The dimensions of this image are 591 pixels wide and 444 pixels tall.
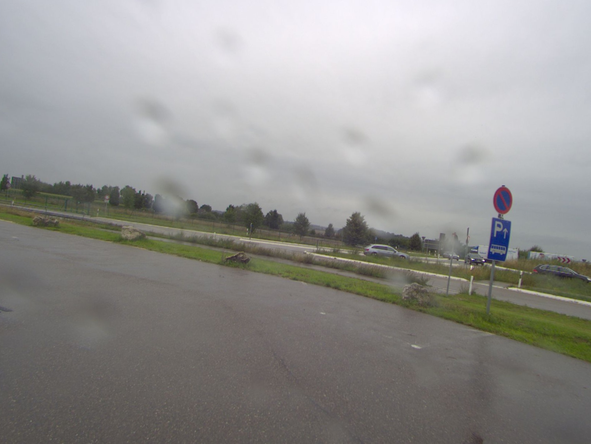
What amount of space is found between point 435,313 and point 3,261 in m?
9.20

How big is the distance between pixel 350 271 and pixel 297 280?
551 inches

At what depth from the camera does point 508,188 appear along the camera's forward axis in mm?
7832

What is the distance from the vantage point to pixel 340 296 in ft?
27.1

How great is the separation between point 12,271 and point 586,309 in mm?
23601

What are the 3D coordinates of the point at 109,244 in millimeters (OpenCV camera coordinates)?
(-6653, 770, 13487)

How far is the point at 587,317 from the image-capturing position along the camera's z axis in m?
15.1

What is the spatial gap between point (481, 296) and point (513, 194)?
41.4 ft

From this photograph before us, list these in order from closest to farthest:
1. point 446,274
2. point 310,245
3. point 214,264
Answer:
point 214,264
point 446,274
point 310,245

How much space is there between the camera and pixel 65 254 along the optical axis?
990 cm

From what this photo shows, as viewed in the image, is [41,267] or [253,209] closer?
[41,267]

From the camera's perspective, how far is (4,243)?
10734mm

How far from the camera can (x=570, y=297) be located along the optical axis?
20763 millimetres

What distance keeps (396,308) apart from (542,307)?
14.6 meters

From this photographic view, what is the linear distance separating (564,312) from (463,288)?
15.3ft

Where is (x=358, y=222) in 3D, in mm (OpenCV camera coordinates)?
(9964, 81, 56878)

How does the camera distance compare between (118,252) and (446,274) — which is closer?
(118,252)

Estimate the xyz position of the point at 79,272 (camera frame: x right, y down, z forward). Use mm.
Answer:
(-4399, 1000, 7712)

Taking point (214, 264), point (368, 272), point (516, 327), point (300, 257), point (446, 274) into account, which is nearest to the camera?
point (516, 327)

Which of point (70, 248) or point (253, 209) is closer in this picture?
point (70, 248)

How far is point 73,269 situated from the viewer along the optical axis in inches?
312

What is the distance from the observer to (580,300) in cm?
2029

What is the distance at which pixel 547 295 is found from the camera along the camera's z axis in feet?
71.1
